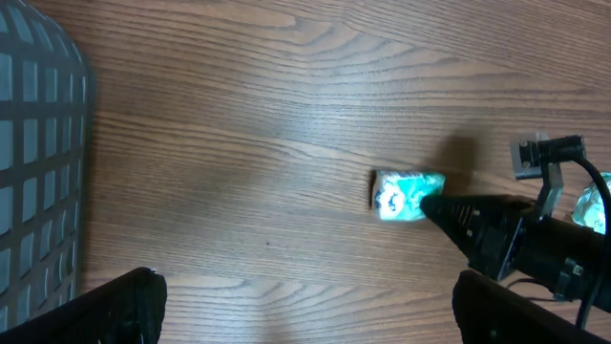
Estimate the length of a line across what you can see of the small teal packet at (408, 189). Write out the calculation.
Actual size ≈ 5.6 cm
Edge pixels: (407, 221), (409, 172)
Size in pixels = √((409 − 407)² + (221 − 172)²) = 49 px
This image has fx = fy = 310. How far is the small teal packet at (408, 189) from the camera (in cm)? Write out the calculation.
Depth = focal length × actual size ÷ size in pixels = 310 × 5.6 ÷ 49 = 35.4 cm
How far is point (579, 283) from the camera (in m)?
0.235
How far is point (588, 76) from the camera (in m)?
0.371
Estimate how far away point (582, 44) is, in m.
0.362
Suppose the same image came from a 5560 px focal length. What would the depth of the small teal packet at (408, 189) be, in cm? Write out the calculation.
Depth = focal length × actual size ÷ size in pixels = 5560 × 5.6 ÷ 49 = 635.4 cm
